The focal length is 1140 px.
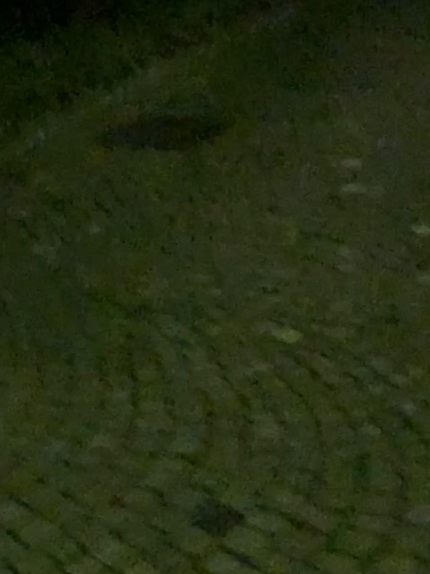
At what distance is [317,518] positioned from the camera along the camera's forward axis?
9.03 feet

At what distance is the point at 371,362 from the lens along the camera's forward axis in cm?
358

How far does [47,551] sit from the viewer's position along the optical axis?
2601 mm

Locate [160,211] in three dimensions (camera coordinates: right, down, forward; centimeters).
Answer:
(-22, -31, 465)

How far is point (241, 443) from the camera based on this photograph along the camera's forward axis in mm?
3115

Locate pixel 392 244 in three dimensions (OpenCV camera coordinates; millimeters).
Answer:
(667, -160, 4380)

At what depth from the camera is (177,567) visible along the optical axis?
8.38 ft

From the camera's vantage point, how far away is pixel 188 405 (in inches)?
131

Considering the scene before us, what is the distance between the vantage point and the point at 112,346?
3718 millimetres

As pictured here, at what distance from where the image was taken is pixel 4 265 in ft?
14.4

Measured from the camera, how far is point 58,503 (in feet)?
9.23
